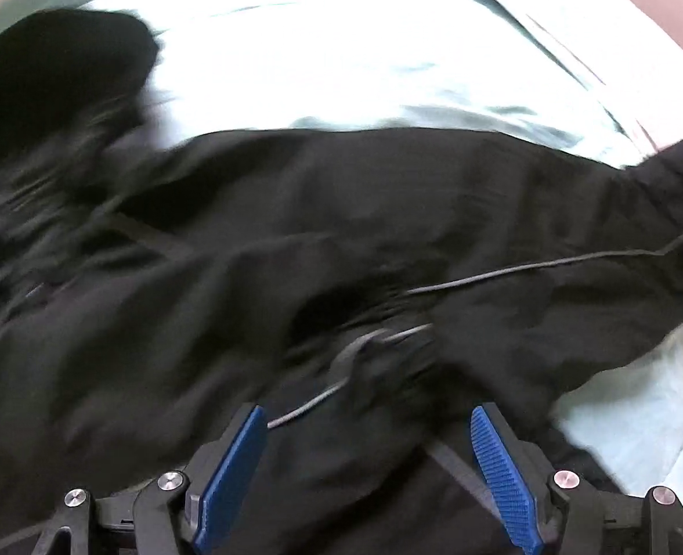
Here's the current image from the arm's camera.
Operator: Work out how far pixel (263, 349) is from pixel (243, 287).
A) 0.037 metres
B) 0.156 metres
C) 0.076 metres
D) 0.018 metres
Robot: A) 0.037 metres
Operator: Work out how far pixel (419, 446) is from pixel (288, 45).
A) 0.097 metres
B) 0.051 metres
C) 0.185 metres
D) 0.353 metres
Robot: D) 0.353 metres
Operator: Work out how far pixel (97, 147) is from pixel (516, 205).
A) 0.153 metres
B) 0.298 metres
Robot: B) 0.298 metres
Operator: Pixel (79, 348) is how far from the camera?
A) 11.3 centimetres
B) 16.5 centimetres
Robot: B) 16.5 centimetres
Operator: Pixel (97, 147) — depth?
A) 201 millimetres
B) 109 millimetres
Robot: A) 201 millimetres
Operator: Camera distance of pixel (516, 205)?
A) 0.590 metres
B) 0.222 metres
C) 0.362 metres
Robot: B) 0.222 metres
